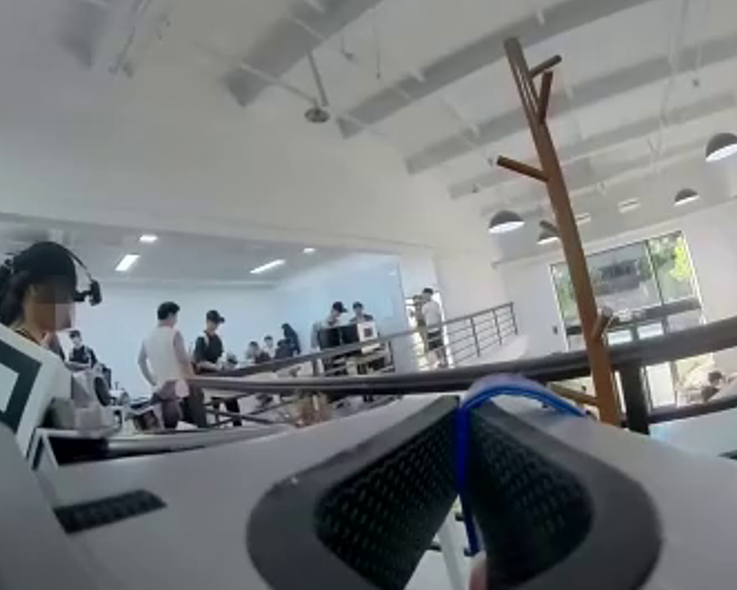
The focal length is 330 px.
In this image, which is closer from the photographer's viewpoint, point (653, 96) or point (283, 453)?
point (283, 453)

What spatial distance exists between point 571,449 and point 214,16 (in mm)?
3364

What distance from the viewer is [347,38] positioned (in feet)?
8.480

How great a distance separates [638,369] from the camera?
72.3 centimetres

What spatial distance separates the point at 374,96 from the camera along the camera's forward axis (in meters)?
3.447

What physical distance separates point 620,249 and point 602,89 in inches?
129.81

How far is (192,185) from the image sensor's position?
327.6 cm

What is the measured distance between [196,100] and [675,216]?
23.708 feet

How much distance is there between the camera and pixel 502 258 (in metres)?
6.150

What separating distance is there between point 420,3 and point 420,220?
11.036 feet

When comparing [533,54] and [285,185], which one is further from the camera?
[285,185]

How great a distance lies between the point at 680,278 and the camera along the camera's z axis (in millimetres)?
4265

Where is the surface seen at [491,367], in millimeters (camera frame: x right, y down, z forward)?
(396, 249, 1062)

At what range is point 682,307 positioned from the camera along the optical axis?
430.7 centimetres

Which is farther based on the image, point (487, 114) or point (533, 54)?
point (487, 114)

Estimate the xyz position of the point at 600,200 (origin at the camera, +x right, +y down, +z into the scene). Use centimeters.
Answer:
(430.0, -170.6, 510.2)

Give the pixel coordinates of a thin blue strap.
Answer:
(487, 393)

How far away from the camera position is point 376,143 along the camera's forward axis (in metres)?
4.640
